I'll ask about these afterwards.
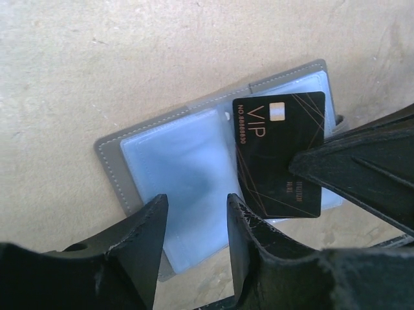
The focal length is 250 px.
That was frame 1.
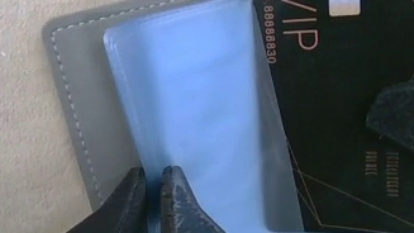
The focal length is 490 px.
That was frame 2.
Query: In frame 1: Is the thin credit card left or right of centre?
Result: Right.
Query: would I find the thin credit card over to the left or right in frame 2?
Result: Right.
